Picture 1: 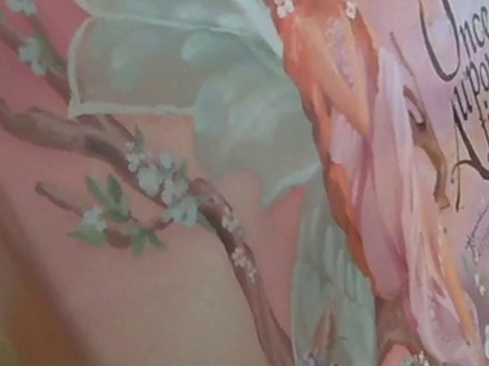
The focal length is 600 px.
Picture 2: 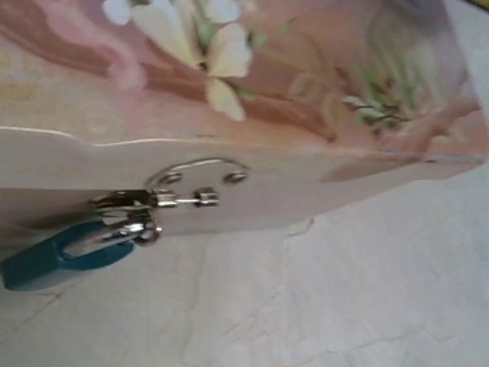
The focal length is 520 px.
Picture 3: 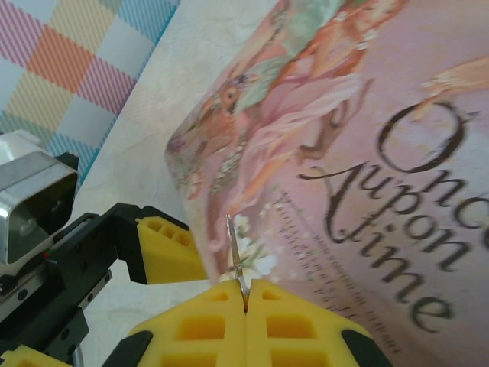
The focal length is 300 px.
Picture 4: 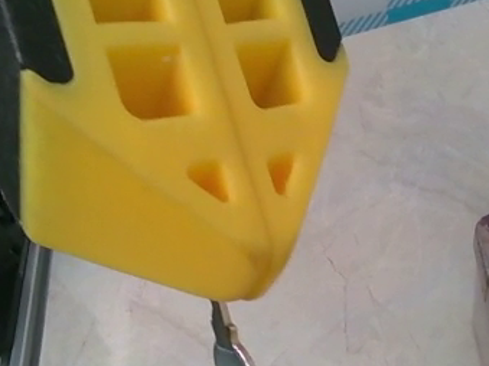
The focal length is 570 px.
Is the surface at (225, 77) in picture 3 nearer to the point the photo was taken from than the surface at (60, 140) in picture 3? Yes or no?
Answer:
yes
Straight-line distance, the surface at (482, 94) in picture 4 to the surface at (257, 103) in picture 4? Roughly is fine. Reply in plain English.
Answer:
From the surface at (482, 94) in picture 4 to the surface at (257, 103) in picture 4 it is 514mm.
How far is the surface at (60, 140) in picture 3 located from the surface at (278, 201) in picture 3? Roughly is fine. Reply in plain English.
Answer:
The surface at (60, 140) in picture 3 and the surface at (278, 201) in picture 3 are 624mm apart.
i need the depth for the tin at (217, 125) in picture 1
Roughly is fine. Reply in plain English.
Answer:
The tin at (217, 125) in picture 1 has a depth from the camera of 83mm.
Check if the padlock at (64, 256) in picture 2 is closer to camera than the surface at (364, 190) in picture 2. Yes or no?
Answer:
yes
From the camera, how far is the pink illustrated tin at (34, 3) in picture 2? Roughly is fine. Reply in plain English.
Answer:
The depth of the pink illustrated tin at (34, 3) in picture 2 is 74mm.
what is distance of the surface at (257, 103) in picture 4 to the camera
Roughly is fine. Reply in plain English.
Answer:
The surface at (257, 103) in picture 4 has a depth from the camera of 93mm.
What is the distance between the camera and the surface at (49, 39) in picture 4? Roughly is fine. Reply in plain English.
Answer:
In camera coordinates, the surface at (49, 39) in picture 4 has a depth of 70mm.
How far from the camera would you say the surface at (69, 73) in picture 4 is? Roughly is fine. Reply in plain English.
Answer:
From the lens, the surface at (69, 73) in picture 4 is about 70mm away.
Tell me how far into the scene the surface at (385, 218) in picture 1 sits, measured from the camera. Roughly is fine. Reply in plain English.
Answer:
Looking through the camera, the surface at (385, 218) in picture 1 is about 119mm away.
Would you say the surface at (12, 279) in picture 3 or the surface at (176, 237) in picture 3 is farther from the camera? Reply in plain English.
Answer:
Of the two, the surface at (12, 279) in picture 3 and the surface at (176, 237) in picture 3, the farther is the surface at (176, 237) in picture 3.
